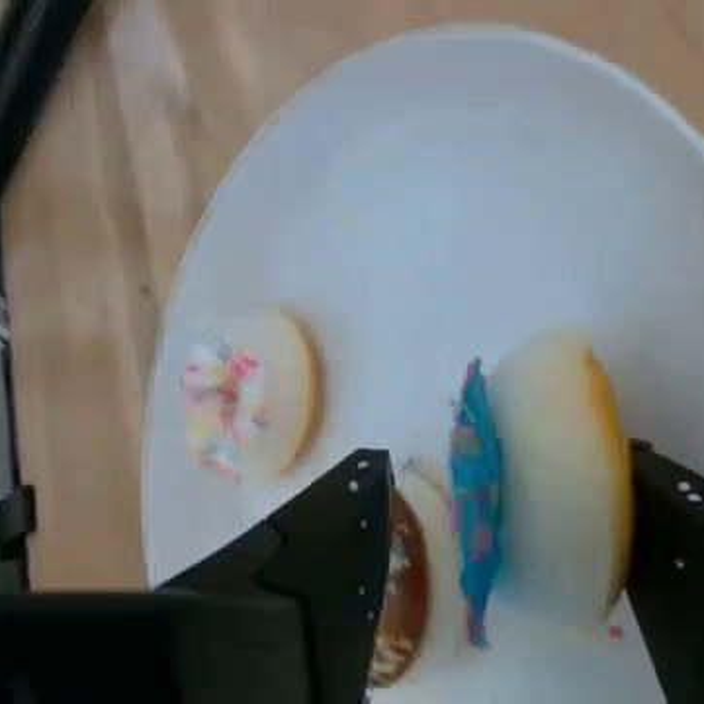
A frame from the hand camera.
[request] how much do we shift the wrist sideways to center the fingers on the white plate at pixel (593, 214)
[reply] right 0.7 inches
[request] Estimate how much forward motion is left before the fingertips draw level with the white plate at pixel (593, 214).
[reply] 0.9 inches
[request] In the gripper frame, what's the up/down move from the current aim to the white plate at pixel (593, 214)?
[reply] up 1.5 inches
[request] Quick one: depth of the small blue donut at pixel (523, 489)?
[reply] 3.9 inches
